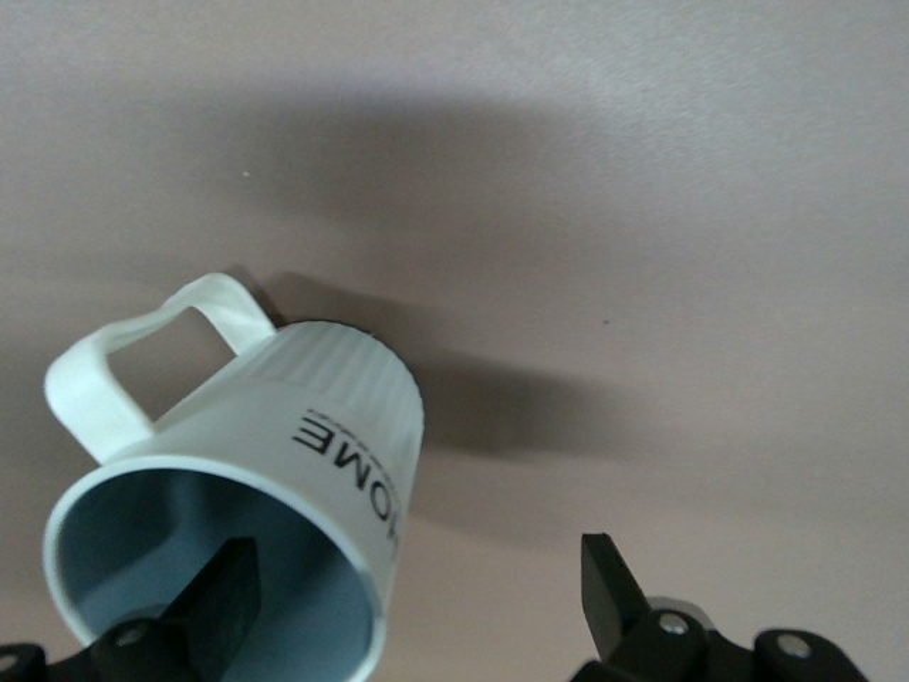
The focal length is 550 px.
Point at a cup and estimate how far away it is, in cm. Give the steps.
Position in the image: (291, 451)
Opposite edges: (91, 453), (405, 511)
Apparent size = sqrt((405 - 91)^2 + (511 - 453)^2) = 319 px
Actual size ≈ 8.2 cm
Distance from the camera = focal length * actual size / apparent size = 550 * 8.2 / 319 = 14.1 cm
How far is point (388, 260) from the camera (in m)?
0.196
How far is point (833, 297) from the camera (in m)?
0.186
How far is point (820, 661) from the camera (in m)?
0.091
